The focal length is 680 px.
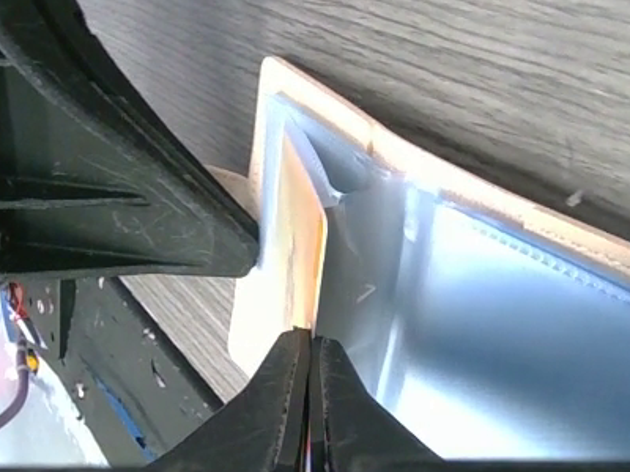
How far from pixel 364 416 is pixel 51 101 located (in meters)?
0.117

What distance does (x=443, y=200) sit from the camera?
0.146 meters

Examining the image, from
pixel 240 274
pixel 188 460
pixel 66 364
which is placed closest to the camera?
pixel 188 460

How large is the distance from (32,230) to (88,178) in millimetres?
27

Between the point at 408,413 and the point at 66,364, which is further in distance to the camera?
the point at 66,364

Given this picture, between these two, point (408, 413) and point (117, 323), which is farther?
point (117, 323)

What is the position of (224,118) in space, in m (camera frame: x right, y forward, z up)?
(-0.029, 0.224, 0.038)

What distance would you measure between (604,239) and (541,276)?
0.014 m

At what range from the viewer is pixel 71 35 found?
0.588ft

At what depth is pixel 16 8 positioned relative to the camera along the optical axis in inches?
6.35

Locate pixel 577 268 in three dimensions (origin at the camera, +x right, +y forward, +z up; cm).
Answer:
(4.7, 12.2, -0.6)

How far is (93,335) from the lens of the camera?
1.161 feet

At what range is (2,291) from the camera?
1.634ft

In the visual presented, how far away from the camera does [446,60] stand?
0.486ft

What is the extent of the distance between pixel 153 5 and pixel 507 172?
0.168 m

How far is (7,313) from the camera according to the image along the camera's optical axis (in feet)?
1.624

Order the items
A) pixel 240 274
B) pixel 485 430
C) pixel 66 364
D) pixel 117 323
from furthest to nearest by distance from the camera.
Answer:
1. pixel 66 364
2. pixel 117 323
3. pixel 240 274
4. pixel 485 430

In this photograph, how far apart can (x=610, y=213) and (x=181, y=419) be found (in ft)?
0.693

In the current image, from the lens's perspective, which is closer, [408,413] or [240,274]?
[408,413]

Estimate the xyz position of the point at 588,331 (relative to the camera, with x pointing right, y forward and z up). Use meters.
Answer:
(0.050, 0.122, -0.017)

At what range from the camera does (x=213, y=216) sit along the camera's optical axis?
0.194 metres

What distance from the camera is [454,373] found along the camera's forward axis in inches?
5.84

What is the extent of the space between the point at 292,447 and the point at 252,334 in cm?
13.3
